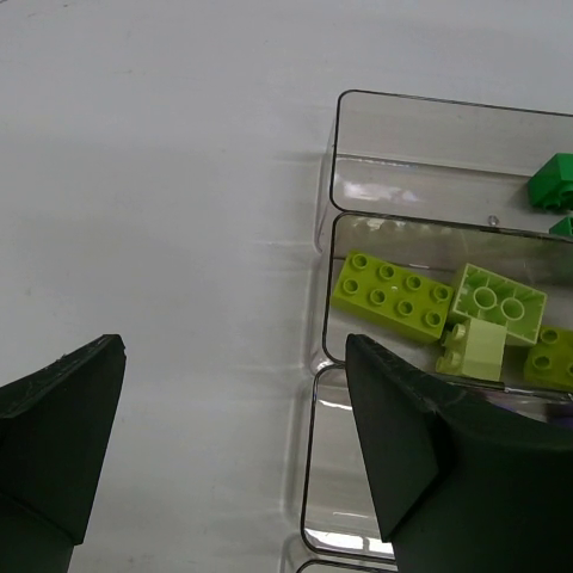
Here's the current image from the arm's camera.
Question: Across, is the paler small block seen at [475, 343] bigger than 5 cm? Write 1 for yes and 0 for no.
Answer: 0

Question: need width of the green brick seen at [374, 289]
Reply in plain English.
Answer: 3.4 cm

Question: i need the depth for the green brick seen at [374, 289]
Reply in plain English.
Answer: Roughly 25.7 cm.

